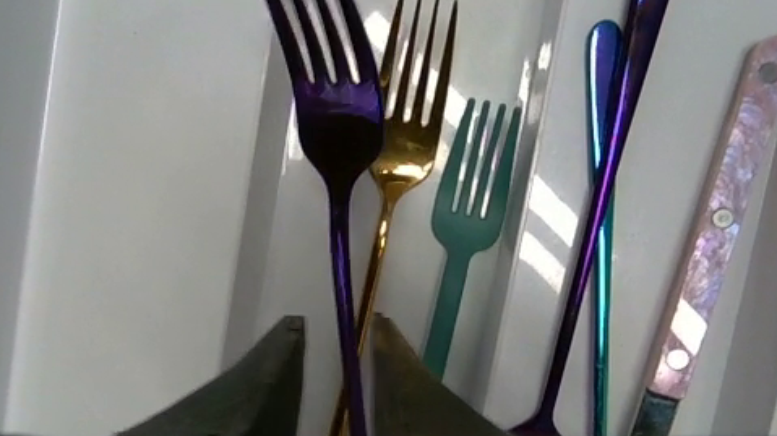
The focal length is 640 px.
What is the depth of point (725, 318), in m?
0.204
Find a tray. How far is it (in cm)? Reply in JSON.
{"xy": [138, 219], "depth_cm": 22.6}
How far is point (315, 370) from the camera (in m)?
0.221
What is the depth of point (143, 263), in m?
0.227
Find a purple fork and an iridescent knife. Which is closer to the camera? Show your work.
Purple fork: pixel (339, 111), depth ≈ 16.9 cm
Iridescent knife: pixel (755, 115), depth ≈ 19.6 cm
Compare the depths: 16.9 < 19.6
Closer: purple fork
